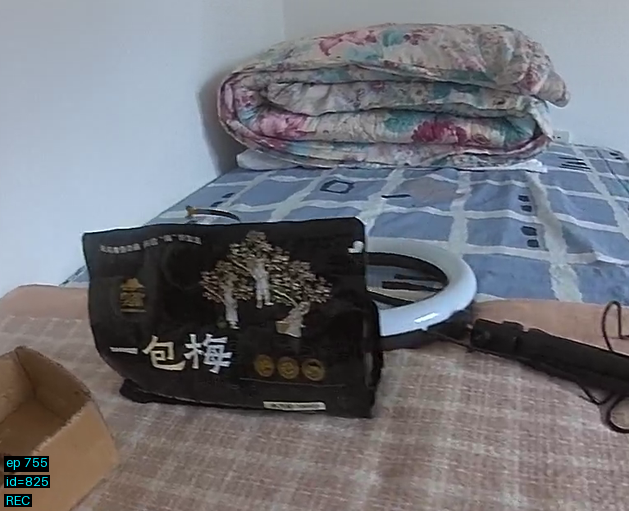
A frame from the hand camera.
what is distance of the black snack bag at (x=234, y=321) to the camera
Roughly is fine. I'd estimate 37 centimeters.
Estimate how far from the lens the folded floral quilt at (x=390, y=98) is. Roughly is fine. Roughly 105 centimeters from the viewpoint.
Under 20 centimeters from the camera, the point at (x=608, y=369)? no
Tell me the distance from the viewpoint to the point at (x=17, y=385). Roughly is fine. I'd say 42 centimeters.
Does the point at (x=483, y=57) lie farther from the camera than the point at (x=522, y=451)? yes
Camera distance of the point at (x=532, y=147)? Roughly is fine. The camera is 100 centimeters from the point at (x=532, y=147).
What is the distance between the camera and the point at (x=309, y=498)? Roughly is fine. Around 30 centimeters.
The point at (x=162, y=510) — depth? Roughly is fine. Roughly 30 centimeters.
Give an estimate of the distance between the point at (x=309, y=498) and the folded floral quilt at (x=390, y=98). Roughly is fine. About 92 centimeters apart.
